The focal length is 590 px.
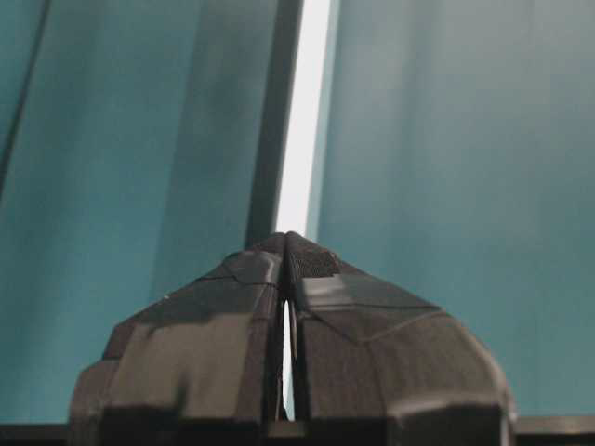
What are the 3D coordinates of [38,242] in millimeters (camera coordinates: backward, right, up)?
(-325, -136, -13)

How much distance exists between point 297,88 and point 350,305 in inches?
10.87

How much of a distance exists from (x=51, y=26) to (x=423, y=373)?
13.71 inches

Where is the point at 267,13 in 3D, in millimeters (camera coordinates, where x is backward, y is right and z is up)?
(-376, -12, 131)

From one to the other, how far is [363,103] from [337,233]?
0.086m

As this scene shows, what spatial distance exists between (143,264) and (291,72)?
147 millimetres

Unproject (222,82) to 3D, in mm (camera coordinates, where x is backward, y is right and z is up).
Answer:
(-360, -39, 83)

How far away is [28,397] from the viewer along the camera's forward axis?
304 millimetres

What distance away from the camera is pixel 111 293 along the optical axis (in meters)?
0.321

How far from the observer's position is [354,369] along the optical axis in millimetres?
88

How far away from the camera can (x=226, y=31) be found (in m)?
0.370

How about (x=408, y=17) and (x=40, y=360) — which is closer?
(x=40, y=360)

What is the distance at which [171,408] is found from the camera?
7.7cm

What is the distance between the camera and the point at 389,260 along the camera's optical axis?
342 millimetres

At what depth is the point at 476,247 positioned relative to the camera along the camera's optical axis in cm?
34.9

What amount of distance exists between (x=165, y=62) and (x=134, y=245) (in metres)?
0.115

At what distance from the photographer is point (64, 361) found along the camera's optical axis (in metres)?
0.310

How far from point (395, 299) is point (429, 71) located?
0.300 metres

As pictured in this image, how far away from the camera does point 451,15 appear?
15.36 inches
